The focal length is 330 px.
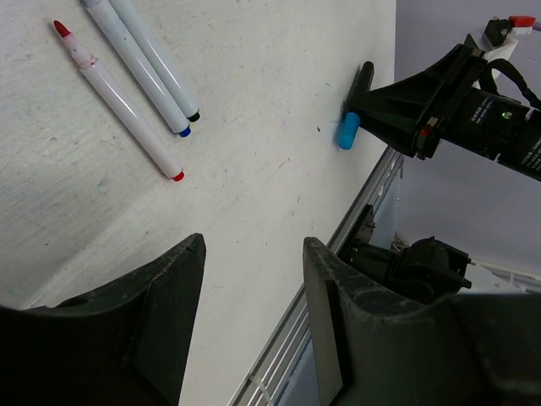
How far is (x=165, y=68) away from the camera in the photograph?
160 millimetres

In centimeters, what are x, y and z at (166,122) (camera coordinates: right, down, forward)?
(-5.1, -4.4, 17.4)

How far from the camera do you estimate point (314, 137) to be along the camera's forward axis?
13.03 inches

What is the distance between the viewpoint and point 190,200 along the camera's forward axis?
0.669 feet

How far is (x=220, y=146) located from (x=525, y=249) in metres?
0.721

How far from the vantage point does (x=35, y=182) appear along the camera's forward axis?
5.12 inches

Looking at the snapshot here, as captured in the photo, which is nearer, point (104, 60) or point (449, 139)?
point (104, 60)

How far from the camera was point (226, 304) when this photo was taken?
25.9 centimetres

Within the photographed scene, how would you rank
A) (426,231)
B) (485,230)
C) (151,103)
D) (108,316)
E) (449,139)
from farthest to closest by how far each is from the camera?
(426,231)
(485,230)
(449,139)
(151,103)
(108,316)

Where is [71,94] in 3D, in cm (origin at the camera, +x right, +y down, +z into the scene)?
(-7.9, -4.6, 13.5)

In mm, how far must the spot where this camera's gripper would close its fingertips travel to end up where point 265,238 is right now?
140

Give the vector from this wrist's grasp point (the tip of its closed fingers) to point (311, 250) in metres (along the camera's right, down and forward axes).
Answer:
(0.023, 0.000, -0.027)

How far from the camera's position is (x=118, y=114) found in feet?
0.495

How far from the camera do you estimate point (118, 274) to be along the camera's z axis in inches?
6.72

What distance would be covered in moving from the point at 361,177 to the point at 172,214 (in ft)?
1.164

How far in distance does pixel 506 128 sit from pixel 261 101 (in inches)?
9.29

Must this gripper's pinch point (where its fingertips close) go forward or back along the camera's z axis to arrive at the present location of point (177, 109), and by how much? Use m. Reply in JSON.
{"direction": "forward", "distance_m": 0.022}

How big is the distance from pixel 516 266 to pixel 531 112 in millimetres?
532

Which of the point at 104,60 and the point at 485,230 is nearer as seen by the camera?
the point at 104,60

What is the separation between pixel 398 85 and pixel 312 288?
30.6 cm

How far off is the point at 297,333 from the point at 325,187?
179 millimetres

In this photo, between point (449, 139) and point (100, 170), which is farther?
point (449, 139)

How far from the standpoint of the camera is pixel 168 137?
0.593 ft

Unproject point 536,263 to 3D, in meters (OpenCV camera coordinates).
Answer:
(0.553, 0.116, 0.667)

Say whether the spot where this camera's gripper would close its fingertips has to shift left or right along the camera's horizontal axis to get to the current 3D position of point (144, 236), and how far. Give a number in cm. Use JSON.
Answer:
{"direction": "left", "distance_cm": 5.9}

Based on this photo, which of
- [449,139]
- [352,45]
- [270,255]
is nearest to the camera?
[270,255]

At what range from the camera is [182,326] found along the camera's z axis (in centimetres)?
11.2
